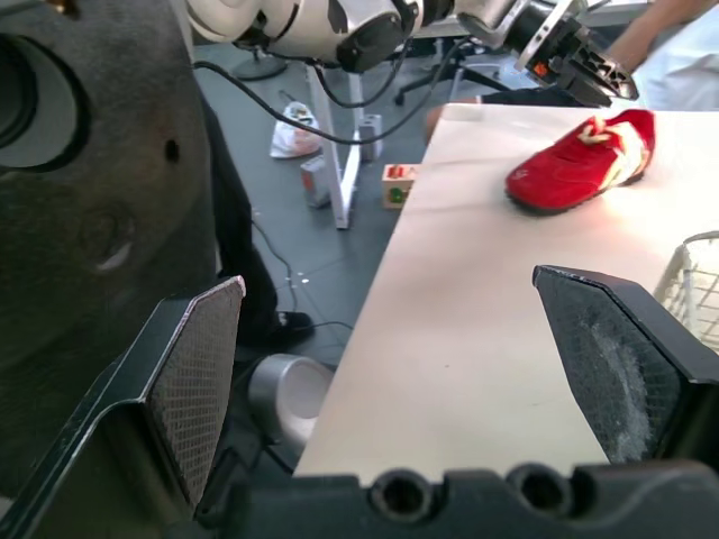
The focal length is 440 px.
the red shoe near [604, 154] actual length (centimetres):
15.2
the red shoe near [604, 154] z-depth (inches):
16.1
